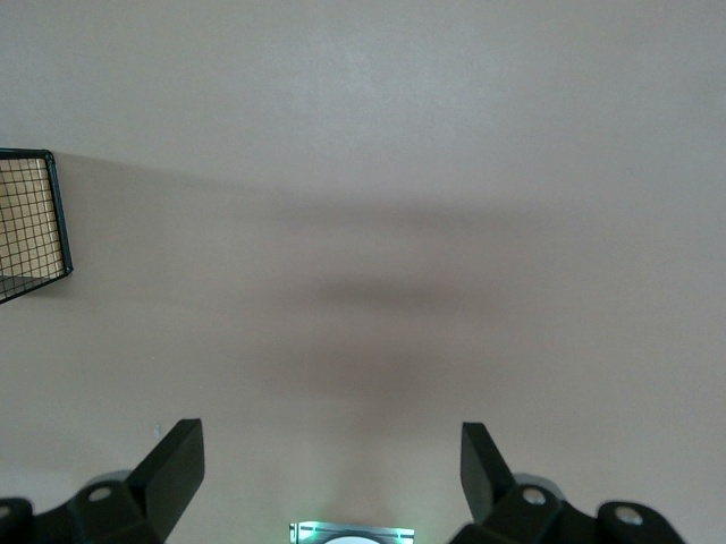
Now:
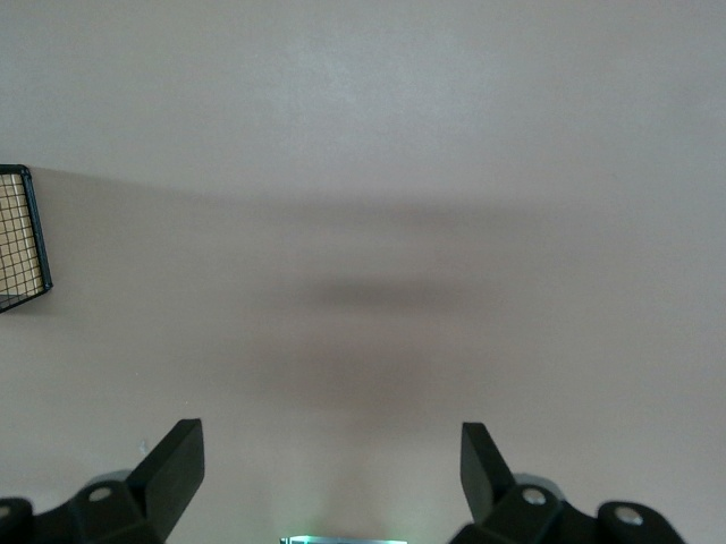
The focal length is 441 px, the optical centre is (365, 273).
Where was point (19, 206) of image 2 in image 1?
[43, 190]
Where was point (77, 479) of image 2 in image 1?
[93, 460]
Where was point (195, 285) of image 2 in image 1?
[212, 271]
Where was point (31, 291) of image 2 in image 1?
[52, 274]
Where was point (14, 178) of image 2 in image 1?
[38, 162]
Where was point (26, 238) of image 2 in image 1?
[49, 222]
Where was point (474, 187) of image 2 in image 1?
[490, 179]
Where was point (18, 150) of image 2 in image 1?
[43, 135]
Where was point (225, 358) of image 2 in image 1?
[239, 344]
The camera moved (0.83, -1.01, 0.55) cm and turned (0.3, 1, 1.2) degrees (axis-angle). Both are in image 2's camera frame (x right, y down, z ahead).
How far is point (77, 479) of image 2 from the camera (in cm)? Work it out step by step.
Match in image 1: (93, 460)
Lens distortion: small
Without the rotation = (93, 460) rotated by (-0.3, -1, -1.2) degrees = (86, 471)
Shift in x = 86 - 77 = 9 px, too small to triangulate
Depth ~ 66.0 cm
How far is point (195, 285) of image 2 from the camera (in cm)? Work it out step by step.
Match in image 1: (212, 271)
Lens distortion: small
Without the rotation = (212, 271) rotated by (-0.3, -1, -1.2) degrees = (203, 277)
Shift in x = 203 - 195 = 8 px, too small to triangulate
Depth ~ 56.1 cm
